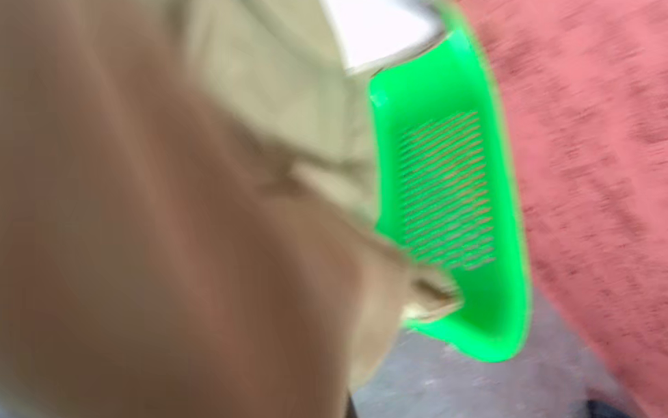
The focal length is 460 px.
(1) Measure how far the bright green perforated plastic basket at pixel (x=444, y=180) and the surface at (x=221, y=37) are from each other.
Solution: ~0.209 m
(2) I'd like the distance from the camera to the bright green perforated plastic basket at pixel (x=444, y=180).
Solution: It's 0.384 m away.
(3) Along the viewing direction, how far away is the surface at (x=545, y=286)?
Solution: 0.630 m.
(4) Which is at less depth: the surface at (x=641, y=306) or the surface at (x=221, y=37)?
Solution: The surface at (x=221, y=37) is closer to the camera.
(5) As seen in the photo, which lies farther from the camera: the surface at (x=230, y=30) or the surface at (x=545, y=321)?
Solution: The surface at (x=545, y=321) sits farther back.
